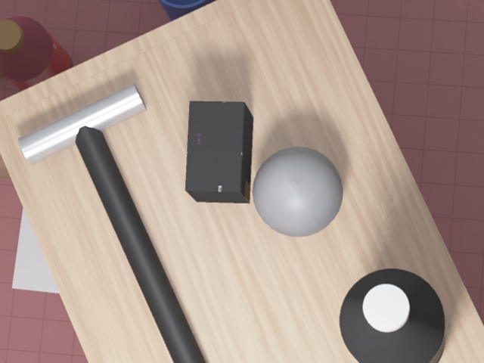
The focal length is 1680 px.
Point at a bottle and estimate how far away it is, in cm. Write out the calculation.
Pixel: (392, 319)
Edges: (339, 315), (444, 315)
Apparent span = 444 − 339 = 105 px
True span ≈ 7.5 cm
Distance = focal length × true span ÷ apparent span = 1680 × 7.5 ÷ 105 = 120.0 cm
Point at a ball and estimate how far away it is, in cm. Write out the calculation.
Pixel: (297, 191)
Edges: (266, 160), (329, 223)
Apparent span = √((329 − 266)² + (223 − 160)²) = 89 px
True span ≈ 7.3 cm
Distance = focal length × true span ÷ apparent span = 1680 × 7.3 ÷ 89 = 137.8 cm
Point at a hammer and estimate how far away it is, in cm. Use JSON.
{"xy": [119, 206], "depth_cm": 141.7}
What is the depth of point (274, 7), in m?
1.454
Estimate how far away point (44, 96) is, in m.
1.466
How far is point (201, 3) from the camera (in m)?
1.700
